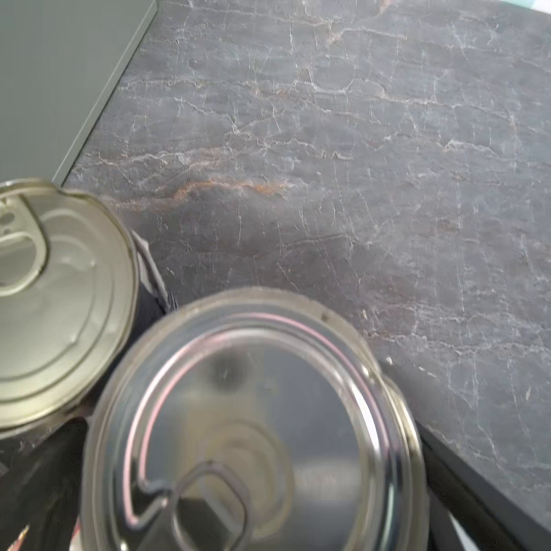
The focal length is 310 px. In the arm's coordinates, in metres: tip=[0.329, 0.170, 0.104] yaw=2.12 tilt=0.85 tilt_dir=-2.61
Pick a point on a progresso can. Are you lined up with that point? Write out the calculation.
Progresso can: pixel (26, 289)
Going straight down, the gripper lands at: (237, 439)
Offset right in the picture ≈ -0.065 m
Offset up in the picture ≈ 0.041 m
Picture right, in the arm's axes = (cos(yaw), sin(yaw)) = (cos(2.12), sin(2.12)) = (-0.522, 0.853)
Picture up, in the arm's axes = (-sin(yaw), cos(yaw)) = (-0.853, -0.522)
Move = offset right × picture right + offset up × picture up = -0.065 × (-0.522, 0.853) + 0.041 × (-0.853, -0.522) = (-0.001, -0.077) m
Target = tip + move = (0.329, 0.170) + (-0.001, -0.077) = (0.328, 0.093) m
Distance to move = √((-0.001)² + (-0.077)²) = 0.077 m
Lined up (within 0.02 m)? 0.077 ≥ 0.02, so no
